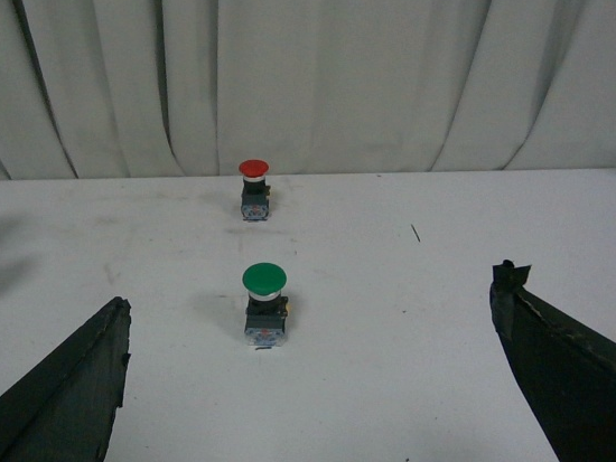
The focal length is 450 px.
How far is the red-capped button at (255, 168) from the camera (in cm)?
57.4
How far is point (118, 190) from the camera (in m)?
0.680
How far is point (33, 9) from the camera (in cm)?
54.1
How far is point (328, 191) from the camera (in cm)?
65.9
